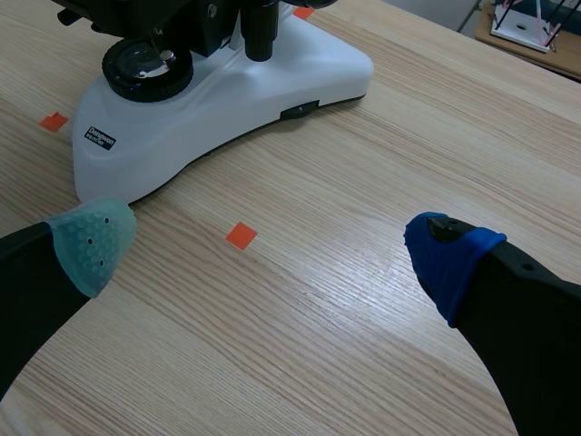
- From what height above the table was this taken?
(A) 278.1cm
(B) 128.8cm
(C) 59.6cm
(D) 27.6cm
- D
